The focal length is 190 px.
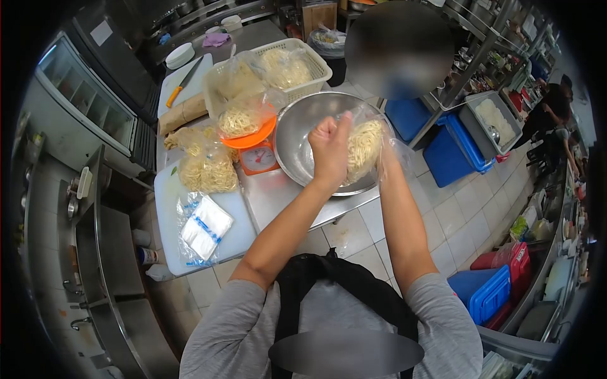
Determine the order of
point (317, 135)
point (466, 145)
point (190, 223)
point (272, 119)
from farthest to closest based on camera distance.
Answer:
point (466, 145), point (190, 223), point (272, 119), point (317, 135)

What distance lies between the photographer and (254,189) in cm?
59.7

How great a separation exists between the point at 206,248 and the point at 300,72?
66.3 centimetres

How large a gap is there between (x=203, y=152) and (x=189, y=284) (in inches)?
56.79

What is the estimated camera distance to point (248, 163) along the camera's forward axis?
0.551 metres

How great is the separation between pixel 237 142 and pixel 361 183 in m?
0.315

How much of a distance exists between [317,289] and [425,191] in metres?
1.520

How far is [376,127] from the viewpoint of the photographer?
31.0cm

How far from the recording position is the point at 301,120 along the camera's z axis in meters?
0.481

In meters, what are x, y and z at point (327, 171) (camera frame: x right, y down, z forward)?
(0.031, -0.027, 0.279)

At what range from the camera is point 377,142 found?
1.030ft

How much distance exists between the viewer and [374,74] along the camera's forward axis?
150.6 centimetres

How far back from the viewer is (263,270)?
0.301 m

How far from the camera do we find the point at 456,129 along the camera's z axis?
3.219 feet

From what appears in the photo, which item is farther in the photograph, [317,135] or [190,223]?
[190,223]

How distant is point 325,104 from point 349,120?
7.94 inches

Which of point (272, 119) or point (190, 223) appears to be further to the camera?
point (190, 223)

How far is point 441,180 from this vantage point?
1399 mm

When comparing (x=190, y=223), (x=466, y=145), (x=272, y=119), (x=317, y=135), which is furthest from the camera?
(x=466, y=145)

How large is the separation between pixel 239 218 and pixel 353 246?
40.16 inches

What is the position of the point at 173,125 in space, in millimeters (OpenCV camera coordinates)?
(-558, -272, 639)

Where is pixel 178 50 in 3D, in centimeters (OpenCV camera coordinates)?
(-80.6, -88.0, 77.5)
